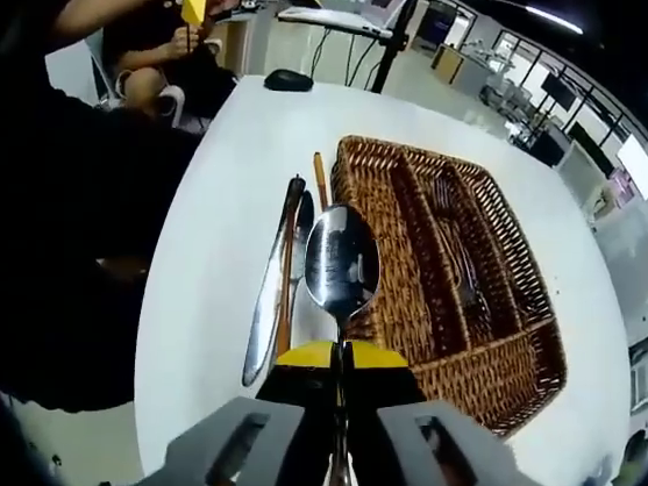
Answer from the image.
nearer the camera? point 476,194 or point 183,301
Point 183,301.
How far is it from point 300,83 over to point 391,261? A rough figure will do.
39 cm.
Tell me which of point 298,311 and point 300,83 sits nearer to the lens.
Point 298,311.
